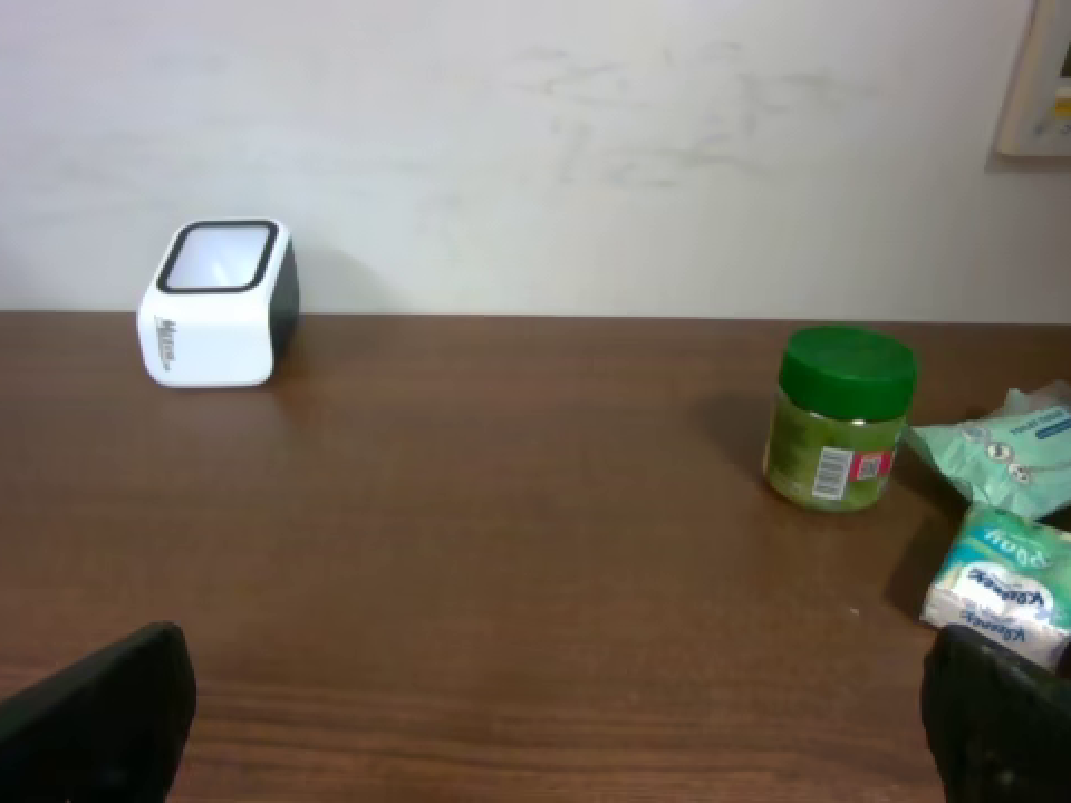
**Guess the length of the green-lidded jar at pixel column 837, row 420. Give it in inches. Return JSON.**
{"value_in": 4}

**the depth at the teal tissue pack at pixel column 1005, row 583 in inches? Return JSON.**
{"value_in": 12}

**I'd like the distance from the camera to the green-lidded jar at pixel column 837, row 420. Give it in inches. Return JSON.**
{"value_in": 14}

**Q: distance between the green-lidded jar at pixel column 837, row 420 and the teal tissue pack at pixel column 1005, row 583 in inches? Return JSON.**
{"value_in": 4}

